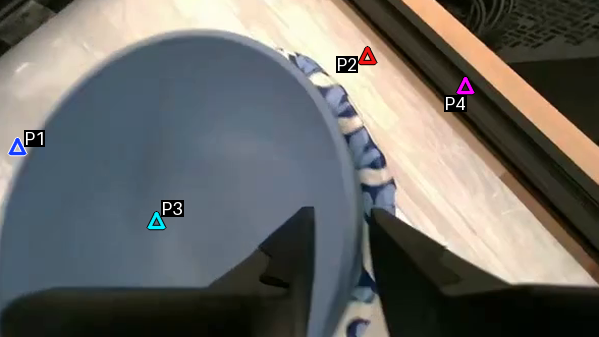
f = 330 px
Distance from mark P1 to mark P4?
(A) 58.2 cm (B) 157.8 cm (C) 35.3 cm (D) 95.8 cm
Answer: C
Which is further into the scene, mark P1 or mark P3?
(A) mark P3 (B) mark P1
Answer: B
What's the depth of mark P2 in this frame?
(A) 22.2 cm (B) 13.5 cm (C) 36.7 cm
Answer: A
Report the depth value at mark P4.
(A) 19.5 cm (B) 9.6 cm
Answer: A
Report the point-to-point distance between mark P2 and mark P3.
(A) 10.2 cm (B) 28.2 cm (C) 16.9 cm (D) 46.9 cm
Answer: C
